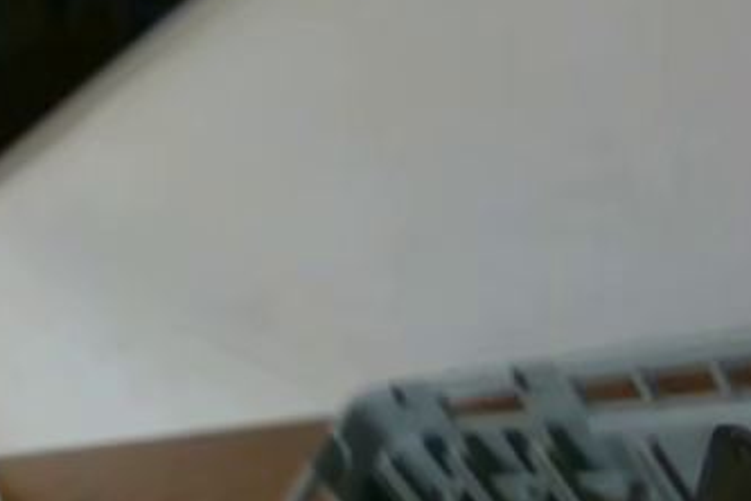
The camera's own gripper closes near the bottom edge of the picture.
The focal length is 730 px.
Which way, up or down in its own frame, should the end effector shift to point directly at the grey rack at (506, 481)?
down
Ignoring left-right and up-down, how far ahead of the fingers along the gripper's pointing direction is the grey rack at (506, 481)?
290 millimetres
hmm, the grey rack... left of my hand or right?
right
